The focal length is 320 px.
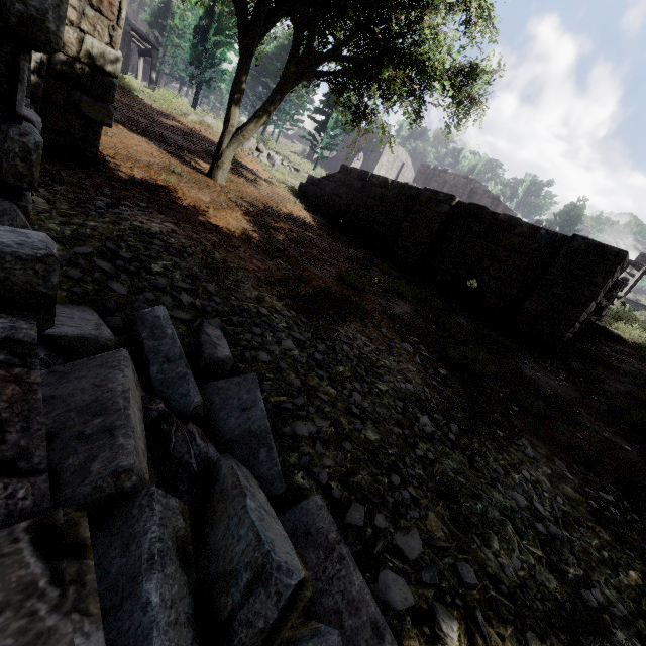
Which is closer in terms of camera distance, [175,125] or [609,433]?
[609,433]

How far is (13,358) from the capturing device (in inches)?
43.9

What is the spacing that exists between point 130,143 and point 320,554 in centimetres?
1060

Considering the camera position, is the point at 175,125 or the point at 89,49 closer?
the point at 89,49

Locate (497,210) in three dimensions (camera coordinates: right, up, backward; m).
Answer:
(15.47, 10.00, -28.70)

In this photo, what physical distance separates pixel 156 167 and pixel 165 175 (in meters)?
0.94

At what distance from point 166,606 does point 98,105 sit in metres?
7.80

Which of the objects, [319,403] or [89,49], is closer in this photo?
[319,403]

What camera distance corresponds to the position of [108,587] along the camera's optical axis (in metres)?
1.07

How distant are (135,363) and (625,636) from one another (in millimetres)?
4332

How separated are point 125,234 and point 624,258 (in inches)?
430

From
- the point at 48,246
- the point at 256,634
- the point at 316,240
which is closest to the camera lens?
the point at 256,634

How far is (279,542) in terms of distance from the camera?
1398 millimetres

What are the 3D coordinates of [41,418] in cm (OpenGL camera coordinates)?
(-91, -31, -104)

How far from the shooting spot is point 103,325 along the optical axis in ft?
8.70

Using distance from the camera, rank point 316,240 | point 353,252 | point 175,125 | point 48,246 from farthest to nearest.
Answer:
point 175,125
point 353,252
point 316,240
point 48,246

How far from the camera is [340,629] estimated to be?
72.5 inches

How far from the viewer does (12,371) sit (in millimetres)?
1081

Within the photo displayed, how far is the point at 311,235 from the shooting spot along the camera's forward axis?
10.4 metres

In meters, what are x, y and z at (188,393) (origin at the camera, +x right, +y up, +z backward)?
(-1.01, -0.53, -2.42)

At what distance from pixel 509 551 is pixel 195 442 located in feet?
9.55

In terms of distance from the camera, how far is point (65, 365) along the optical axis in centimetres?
192

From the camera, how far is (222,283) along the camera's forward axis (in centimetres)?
473
